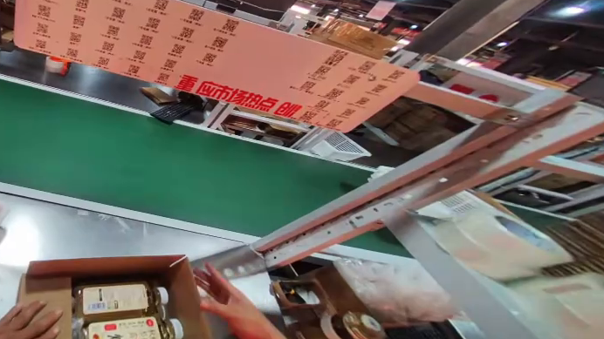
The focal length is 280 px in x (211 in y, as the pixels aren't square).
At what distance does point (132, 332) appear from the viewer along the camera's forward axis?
1.494 ft

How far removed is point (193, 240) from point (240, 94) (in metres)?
0.717

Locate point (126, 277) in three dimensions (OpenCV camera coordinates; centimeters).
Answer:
(-30.9, 30.0, 50.9)

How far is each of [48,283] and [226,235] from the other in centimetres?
69.2

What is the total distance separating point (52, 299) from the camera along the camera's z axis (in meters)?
0.382

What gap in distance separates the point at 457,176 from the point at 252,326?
56.0 centimetres

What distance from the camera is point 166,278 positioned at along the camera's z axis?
1.958 feet

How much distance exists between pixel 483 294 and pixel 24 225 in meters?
0.937

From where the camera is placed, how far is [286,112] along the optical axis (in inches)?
21.31

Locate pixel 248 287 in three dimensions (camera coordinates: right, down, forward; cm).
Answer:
(-15.0, 47.8, 97.0)

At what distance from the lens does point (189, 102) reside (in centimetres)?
183.2

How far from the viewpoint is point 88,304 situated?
1.400ft

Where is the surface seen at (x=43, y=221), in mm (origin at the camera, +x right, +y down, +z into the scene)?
(-643, 224, 580)

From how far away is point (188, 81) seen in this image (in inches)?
16.49

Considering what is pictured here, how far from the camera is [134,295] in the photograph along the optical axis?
49.9cm

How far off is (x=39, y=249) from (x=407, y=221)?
34.61 inches

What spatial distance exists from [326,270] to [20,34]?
1267 millimetres

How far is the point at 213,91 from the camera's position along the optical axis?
45.2cm
